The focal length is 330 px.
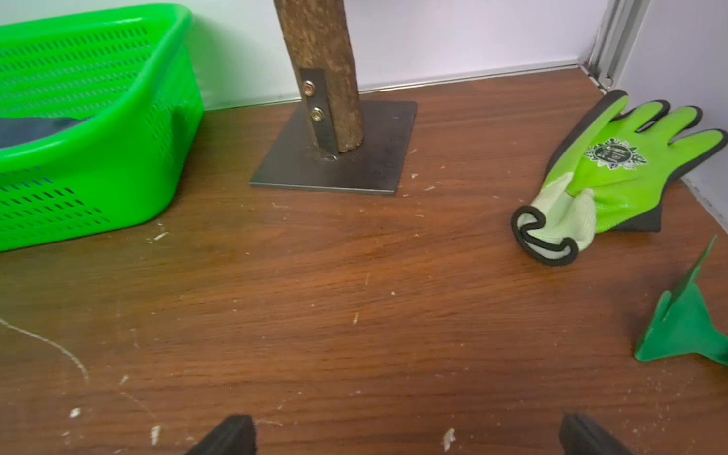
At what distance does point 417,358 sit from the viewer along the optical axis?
20.5 cm

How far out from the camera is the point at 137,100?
275 mm

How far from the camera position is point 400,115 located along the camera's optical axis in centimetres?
38.6

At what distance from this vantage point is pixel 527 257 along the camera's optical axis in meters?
0.242

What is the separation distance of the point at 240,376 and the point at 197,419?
0.031m

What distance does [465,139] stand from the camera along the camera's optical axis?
0.347m

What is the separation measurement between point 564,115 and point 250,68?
0.384 m

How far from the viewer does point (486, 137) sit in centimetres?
34.6

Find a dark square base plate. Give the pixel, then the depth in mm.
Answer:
(387, 155), 338 mm

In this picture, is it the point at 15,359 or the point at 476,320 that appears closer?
the point at 476,320

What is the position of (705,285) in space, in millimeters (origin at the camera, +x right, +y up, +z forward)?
(231, -37, 208)

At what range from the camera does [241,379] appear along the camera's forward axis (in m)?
0.213

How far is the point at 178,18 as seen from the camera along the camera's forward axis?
37.1 centimetres

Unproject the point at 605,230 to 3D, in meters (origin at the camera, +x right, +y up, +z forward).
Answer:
(0.182, -0.003, 0.239)

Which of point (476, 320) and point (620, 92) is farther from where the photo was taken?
point (620, 92)

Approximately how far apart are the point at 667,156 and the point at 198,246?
15.98 inches

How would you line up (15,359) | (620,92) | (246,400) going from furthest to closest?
(620,92), (15,359), (246,400)

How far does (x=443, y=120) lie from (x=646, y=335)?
0.882 feet
